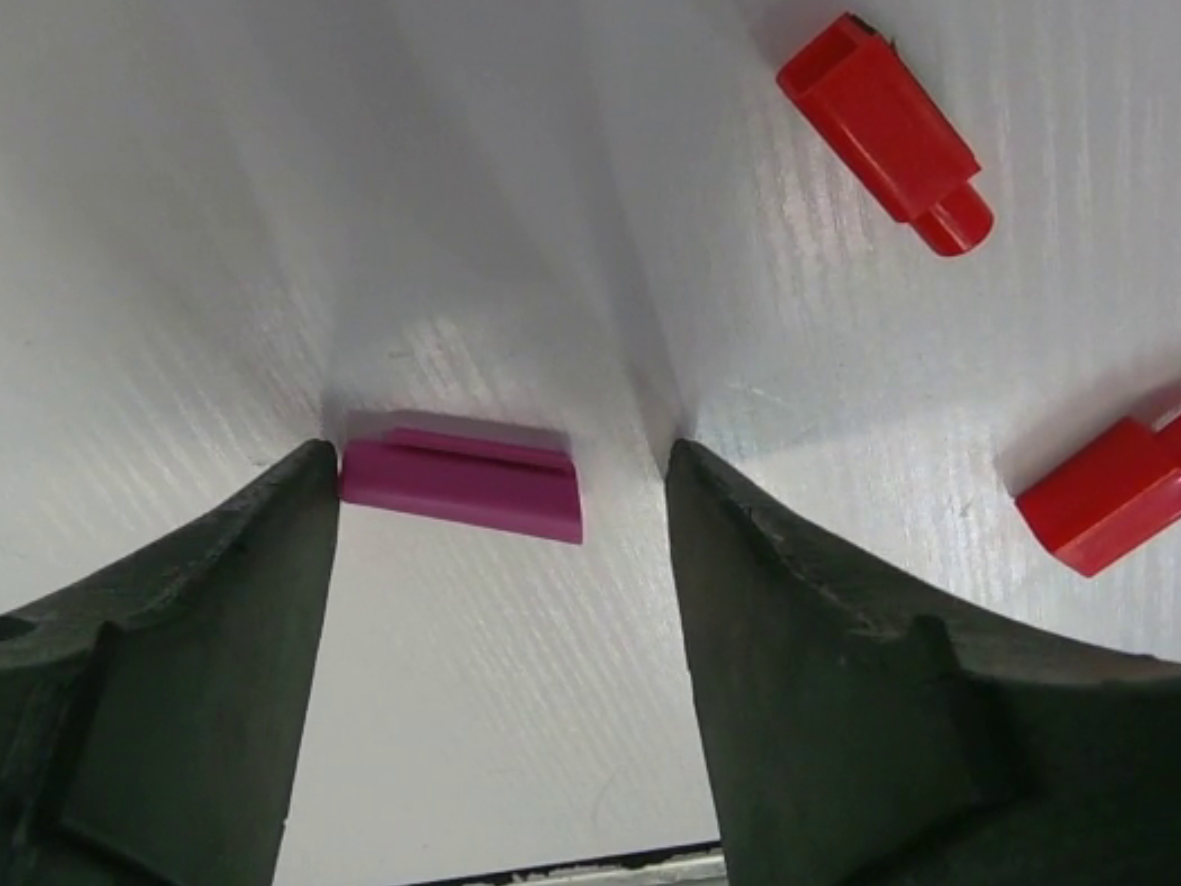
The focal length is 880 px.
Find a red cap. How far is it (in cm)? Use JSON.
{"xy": [851, 86], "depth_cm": 10.4}
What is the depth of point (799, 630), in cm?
7.8
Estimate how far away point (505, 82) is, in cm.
11.8
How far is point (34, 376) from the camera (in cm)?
14.9
